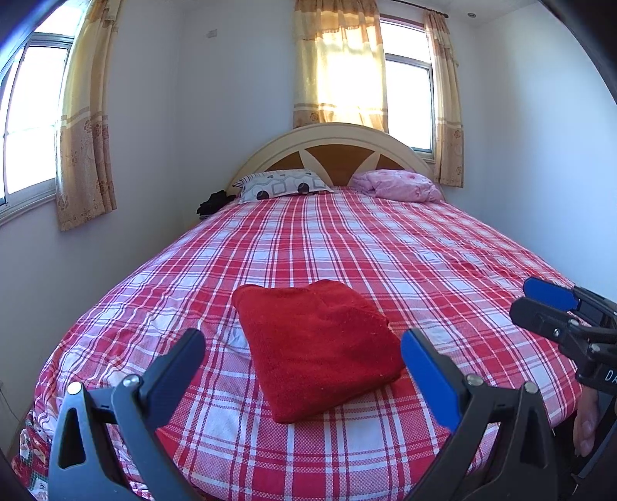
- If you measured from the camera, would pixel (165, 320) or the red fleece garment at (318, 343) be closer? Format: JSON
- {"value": "red fleece garment at (318, 343)"}
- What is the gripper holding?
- Nothing
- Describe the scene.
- A bedroom with pale walls has a large bed with a red-and-white plaid cover and a curved headboard. A red piece of fabric lies near the foot of the bed, with pillows at the far end. Light comes in through windows with yellowish curtains, and black gripper parts with blue pads show at the edges.
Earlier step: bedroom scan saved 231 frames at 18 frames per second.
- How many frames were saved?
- 231 frames
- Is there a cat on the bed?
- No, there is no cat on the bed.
